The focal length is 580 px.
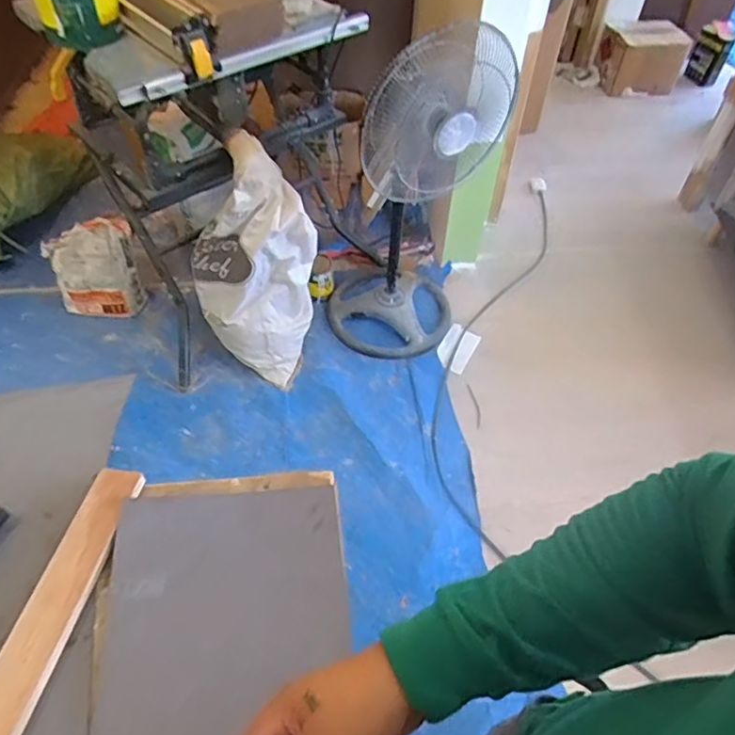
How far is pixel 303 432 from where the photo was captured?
167.4 cm

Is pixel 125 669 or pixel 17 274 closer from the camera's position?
pixel 125 669

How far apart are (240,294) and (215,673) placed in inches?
47.72

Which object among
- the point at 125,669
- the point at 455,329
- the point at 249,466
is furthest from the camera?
the point at 455,329

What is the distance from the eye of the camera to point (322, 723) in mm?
359

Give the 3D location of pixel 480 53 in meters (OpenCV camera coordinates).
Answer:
(0.261, -0.727, 1.330)

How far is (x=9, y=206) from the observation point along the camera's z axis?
2102 millimetres

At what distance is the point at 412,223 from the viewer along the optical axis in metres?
2.223

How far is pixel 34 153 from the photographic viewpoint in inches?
89.94

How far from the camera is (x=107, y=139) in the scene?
1.692 m

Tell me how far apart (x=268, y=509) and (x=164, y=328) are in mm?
1401

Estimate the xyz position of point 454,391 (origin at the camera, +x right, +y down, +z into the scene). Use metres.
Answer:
(0.270, 0.076, 1.817)

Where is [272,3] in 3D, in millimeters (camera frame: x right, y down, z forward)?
(-221, -847, 1329)

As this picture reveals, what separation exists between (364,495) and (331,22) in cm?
122.2

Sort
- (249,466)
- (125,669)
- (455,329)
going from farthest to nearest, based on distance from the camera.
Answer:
(455,329)
(249,466)
(125,669)

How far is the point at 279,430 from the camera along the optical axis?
5.502ft

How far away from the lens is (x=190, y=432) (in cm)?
170.2

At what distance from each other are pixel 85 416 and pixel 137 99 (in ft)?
2.460

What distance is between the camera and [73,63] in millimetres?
1530

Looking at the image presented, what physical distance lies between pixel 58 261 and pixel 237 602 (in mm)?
1654

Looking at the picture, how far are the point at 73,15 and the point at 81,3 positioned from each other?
33mm

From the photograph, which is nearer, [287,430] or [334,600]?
[334,600]

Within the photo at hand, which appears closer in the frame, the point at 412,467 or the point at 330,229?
the point at 412,467
